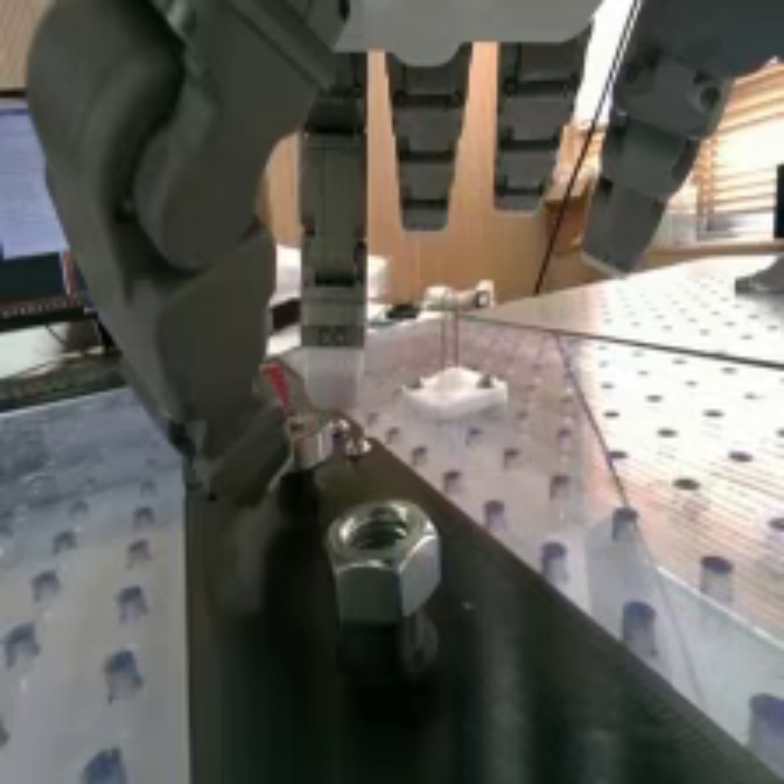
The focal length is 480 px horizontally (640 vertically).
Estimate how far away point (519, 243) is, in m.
3.19
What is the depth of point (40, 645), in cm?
11.4
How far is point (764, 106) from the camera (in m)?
2.36
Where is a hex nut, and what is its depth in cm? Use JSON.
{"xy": [386, 558], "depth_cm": 7.7}
